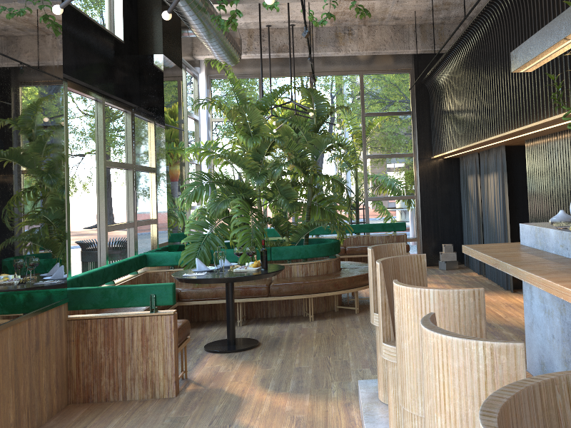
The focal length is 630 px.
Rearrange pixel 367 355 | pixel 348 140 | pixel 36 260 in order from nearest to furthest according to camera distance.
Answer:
pixel 36 260
pixel 367 355
pixel 348 140

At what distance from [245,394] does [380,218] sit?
753 cm

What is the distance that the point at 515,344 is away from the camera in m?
1.48

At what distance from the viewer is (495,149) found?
349 inches

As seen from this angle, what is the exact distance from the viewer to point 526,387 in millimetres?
1157

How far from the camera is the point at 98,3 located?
6875 mm

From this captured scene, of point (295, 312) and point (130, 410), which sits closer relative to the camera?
point (130, 410)

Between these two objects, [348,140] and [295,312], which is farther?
[348,140]

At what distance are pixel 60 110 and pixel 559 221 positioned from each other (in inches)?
145

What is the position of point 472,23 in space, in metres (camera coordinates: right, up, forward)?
(2.26, 2.32, 7.36)

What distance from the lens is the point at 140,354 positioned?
5.05 meters

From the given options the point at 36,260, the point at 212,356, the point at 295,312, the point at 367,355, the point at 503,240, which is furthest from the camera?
the point at 503,240

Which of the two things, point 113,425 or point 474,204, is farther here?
point 474,204

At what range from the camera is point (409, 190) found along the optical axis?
39.4 feet

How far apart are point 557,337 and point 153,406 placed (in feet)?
9.40

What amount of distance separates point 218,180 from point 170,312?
3.62 metres

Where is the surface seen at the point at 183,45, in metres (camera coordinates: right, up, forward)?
(-1.69, 2.80, 10.60)

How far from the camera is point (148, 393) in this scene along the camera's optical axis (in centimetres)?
505

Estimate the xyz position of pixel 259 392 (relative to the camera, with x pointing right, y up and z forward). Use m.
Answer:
(-0.18, -1.34, 4.98)

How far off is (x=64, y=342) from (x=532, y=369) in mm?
3403

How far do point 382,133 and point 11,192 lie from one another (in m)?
8.65

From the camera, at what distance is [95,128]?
22.8 ft

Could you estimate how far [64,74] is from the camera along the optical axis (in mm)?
5838
